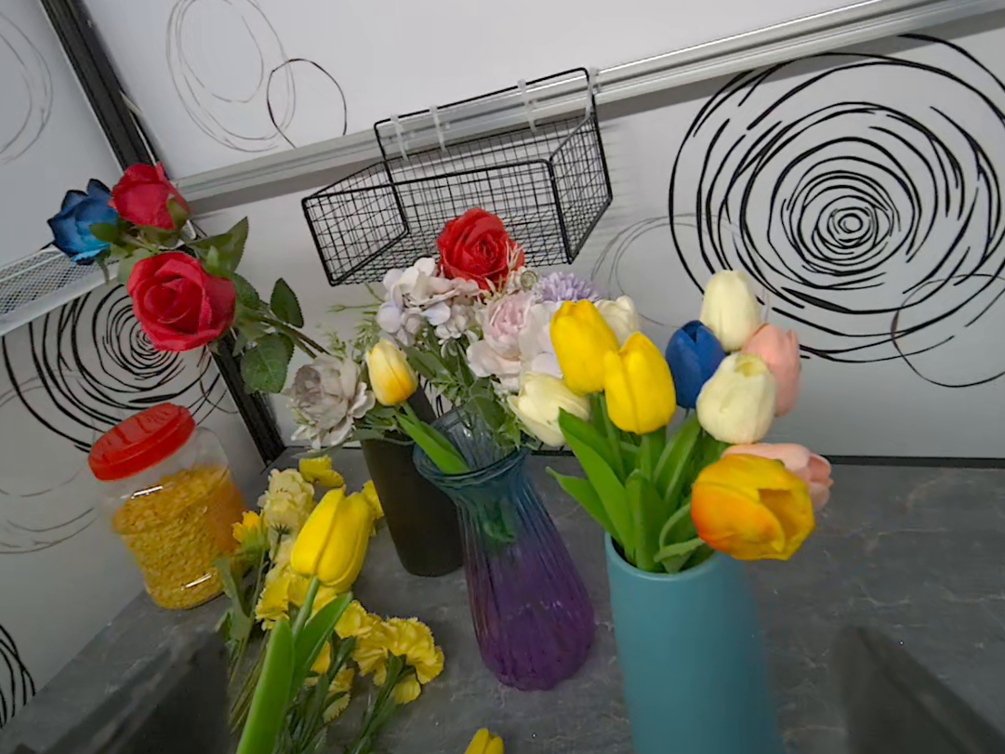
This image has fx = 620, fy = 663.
Q1. Judging sizes from this photo as if everything were the same distance away, would you overestimate or underestimate the size of the bloom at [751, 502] relative to the purple vase?
A1. overestimate

Q2. If I tell a helper to swap the purple vase with the leaf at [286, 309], in which direction would they carry the leaf across the image, right or left?
A2. right

Q3. To put the leaf on the opposite side of the bloom in the camera's view, should it be moved left or right?
A3. right

Q4. Which side border of the image, left or right, has less space between it and the bloom?
A4. right

Q5. To focus on the leaf instead of the bloom, should a photographer set the lens nearer or farther?
A5. farther

